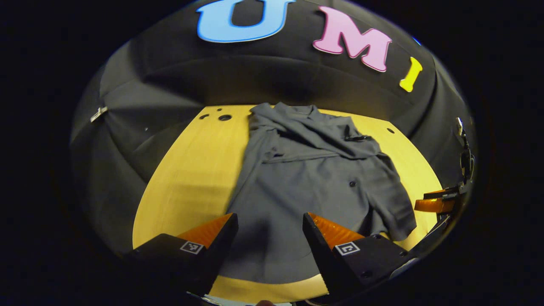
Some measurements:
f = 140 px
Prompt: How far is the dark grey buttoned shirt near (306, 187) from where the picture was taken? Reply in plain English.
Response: It's roughly 10.3 inches from the lens.

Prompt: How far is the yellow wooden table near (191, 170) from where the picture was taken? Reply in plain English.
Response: It's roughly 11.5 inches from the lens.

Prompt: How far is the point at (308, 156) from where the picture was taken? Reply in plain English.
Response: It's roughly 12.7 inches from the lens.

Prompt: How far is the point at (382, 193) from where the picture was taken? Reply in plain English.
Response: It's roughly 8.8 inches from the lens.

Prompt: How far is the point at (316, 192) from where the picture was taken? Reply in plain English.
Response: It's roughly 9.9 inches from the lens.

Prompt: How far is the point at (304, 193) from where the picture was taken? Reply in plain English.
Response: It's roughly 9.9 inches from the lens.

